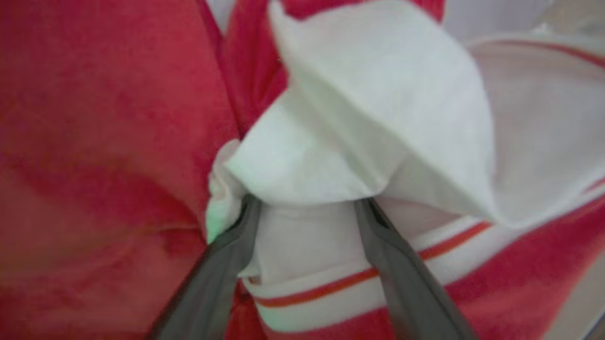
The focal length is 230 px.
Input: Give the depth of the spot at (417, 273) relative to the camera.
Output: 0.065 m
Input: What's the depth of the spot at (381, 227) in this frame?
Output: 0.080 m
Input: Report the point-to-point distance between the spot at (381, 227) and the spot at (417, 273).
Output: 0.019 m
